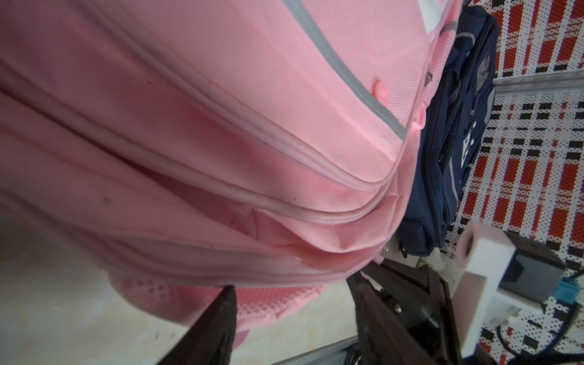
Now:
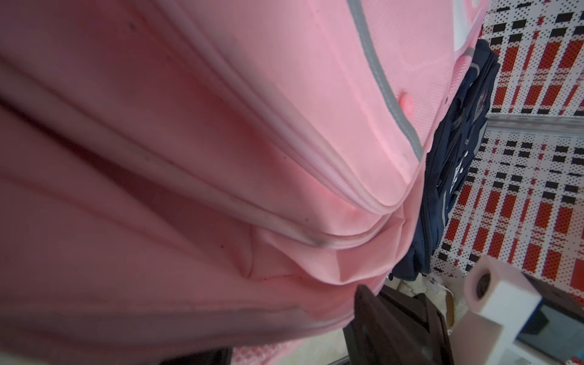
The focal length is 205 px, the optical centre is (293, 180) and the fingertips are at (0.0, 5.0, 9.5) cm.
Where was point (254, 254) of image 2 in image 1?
[258, 228]
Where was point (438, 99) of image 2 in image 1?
[416, 79]
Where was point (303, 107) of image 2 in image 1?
[269, 113]
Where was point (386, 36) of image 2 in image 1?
[347, 39]
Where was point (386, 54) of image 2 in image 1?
[350, 54]
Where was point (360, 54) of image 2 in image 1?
[321, 61]
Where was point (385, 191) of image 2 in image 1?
[366, 170]
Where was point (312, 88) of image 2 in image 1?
[278, 95]
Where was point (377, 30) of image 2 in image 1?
[336, 37]
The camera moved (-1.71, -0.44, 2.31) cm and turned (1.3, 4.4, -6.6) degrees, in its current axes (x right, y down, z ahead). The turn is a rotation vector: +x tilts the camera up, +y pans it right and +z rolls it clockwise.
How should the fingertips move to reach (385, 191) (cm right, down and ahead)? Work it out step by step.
Match in image 1: (366, 170)
Lens distortion: small
Corrected for the turn = (366, 170) rotated by (-1.3, -4.4, 6.6) degrees = (349, 182)
Shift in x = 349 − 385 = -36 px
Pixels from centre = 349 − 293 = 56 px
Depth = (focal length × move right − pixels from centre × move ahead) ÷ shift = (205 × (-1.71) − 56 × 2.31) ÷ (-36) = (-350.55 − 129.36) ÷ (-36) = -479.91 ÷ (-36) = 13.3 cm
Right of the camera = (x − centre x) × depth ÷ focal length = (385 − 293) × 13.3 ÷ 205 = 6.0 cm
Down from the camera = (y − centre y) × depth ÷ focal length = (191 − 180) × 13.3 ÷ 205 = 0.7 cm
Offset = (right, down, depth) − fingertips = (6.0, 0.7, 13.3) − (0.0, 5.0, 9.5) = (6.0, -4.3, 3.8) cm
Would the fingertips close on that exact spot? no
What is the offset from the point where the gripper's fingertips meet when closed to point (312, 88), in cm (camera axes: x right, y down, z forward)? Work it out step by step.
Match in image 1: (278, 95)
Lens distortion: small
Corrected for the turn = (278, 95) rotated by (-1.3, -4.4, 6.6) degrees = (272, 98)
Shift in x = 272 − 312 = -40 px
Pixels from centre = 272 − 293 = -21 px
Depth = (focal length × move right − pixels from centre × move ahead) ÷ shift = (205 × (-1.71) − (-21) × 2.31) ÷ (-40) = (-350.55 − (-48.51)) ÷ (-40) = -302.04 ÷ (-40) = 7.6 cm
Right of the camera ≈ 0.7 cm
Down from the camera ≈ -3.2 cm
Offset = (right, down, depth) − fingertips = (0.7, -3.2, 7.6) − (0.0, 5.0, 9.5) = (0.7, -8.2, -1.9) cm
Would the fingertips close on that exact spot? no
